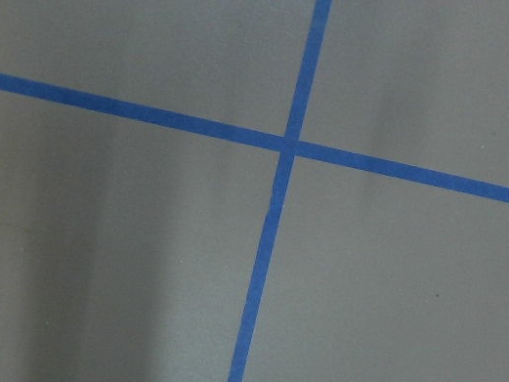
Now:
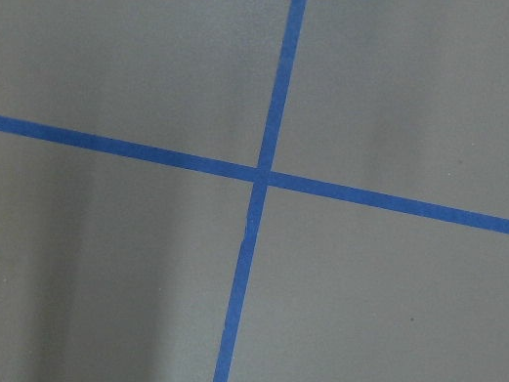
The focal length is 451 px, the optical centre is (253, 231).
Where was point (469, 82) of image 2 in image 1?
[507, 52]
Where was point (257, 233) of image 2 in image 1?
[282, 205]
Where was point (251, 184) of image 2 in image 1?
[278, 153]
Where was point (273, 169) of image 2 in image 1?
[301, 138]
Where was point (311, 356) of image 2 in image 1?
[333, 331]
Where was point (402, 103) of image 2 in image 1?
[437, 72]
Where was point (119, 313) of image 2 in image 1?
[139, 284]
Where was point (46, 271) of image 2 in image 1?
[64, 239]
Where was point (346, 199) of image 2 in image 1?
[375, 172]
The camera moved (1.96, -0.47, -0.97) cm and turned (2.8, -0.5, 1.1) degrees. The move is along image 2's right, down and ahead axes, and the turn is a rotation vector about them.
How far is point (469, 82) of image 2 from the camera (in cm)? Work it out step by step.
In image 1: (507, 52)
Lens distortion: small
Without the rotation = (507, 52) rotated by (-2.8, 0.5, -1.1) degrees = (504, 71)
Shift in x = 504 - 469 = 35 px
Pixels from centre = 504 - 253 = 251 px
Depth = (focal length * move right - pixels from centre * move ahead) / shift = (451 * 1.96 - 251 * (-0.97)) / 35 = (883.96 - (-243.47)) / 35 = 1127.43 / 35 = 32.2 cm
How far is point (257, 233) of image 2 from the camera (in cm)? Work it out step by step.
In image 1: (282, 205)
Lens distortion: small
Without the rotation = (282, 205) rotated by (-2.8, 0.5, -1.1) degrees = (286, 226)
Shift in x = 286 - 257 = 29 px
Pixels from centre = 286 - 253 = 33 px
Depth = (focal length * move right - pixels from centre * move ahead) / shift = (451 * 1.96 - 33 * (-0.97)) / 29 = (883.96 - (-32.01)) / 29 = 915.97 / 29 = 31.6 cm
